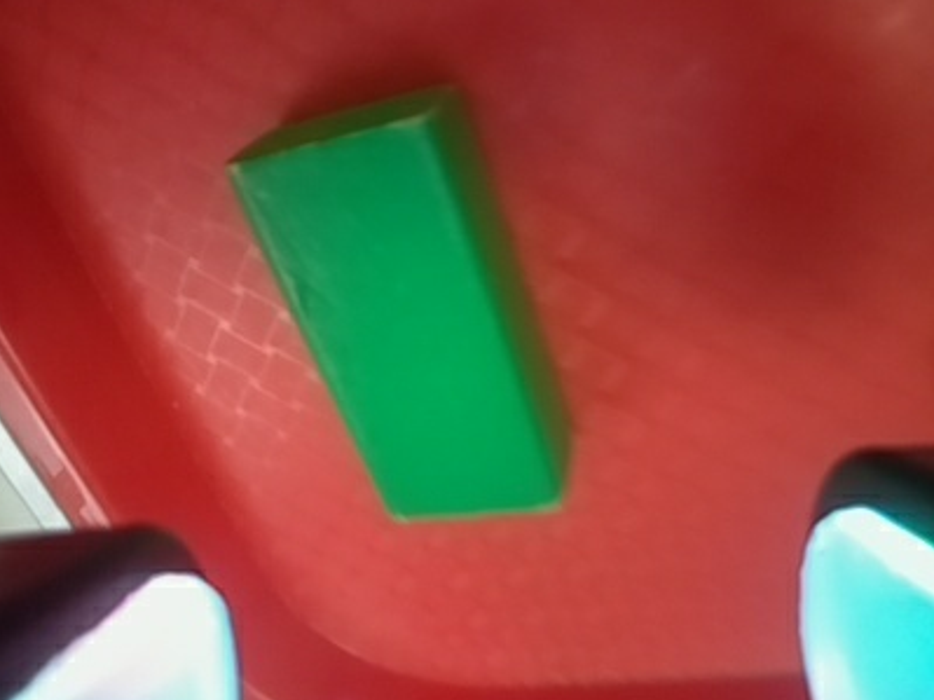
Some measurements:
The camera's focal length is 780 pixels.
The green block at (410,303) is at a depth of 10.1 centimetres.
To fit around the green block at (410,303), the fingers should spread 3.1 centimetres.
